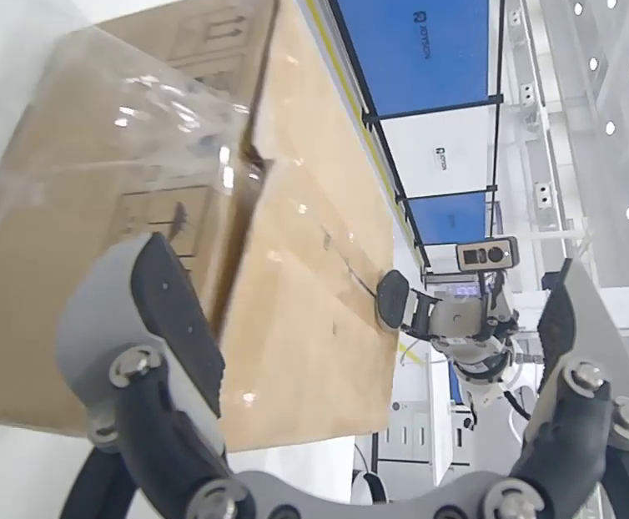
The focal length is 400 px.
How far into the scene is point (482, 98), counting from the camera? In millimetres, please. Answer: 2855
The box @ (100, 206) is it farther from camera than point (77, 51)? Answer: Nope.
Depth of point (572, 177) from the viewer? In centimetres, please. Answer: 560.9
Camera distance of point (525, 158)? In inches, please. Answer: 225.5
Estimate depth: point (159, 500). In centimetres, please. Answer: 6.9
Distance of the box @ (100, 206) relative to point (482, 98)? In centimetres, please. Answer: 323.0
